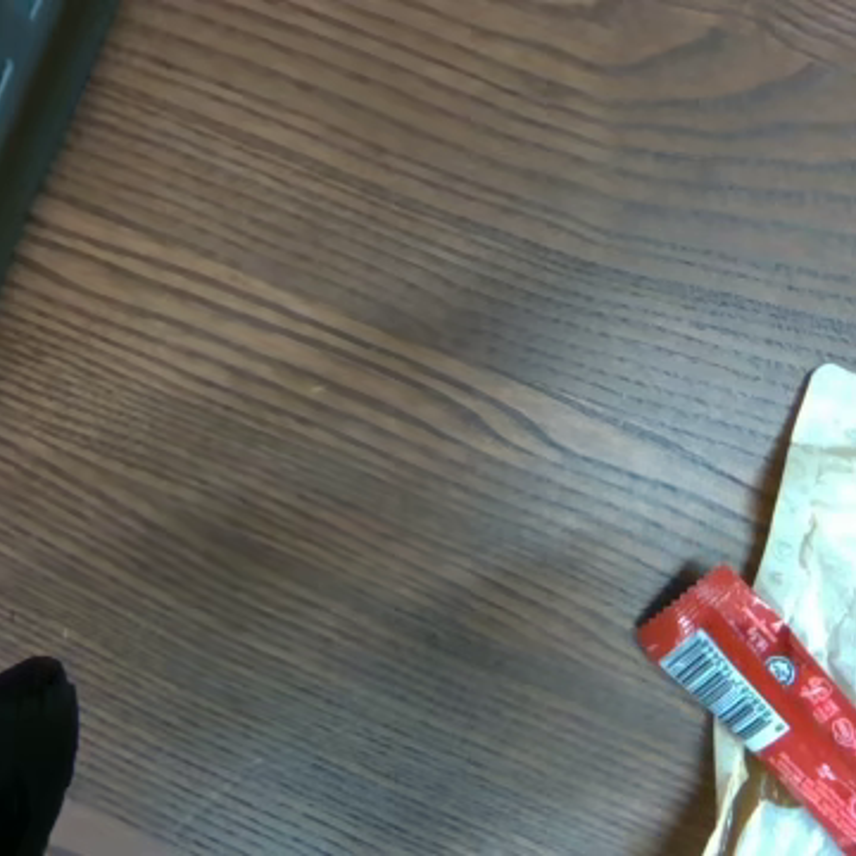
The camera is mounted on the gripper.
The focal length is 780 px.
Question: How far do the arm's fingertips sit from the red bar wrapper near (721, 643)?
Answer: 132 mm

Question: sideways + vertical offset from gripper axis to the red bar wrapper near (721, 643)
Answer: 67 mm to the right, 70 mm down

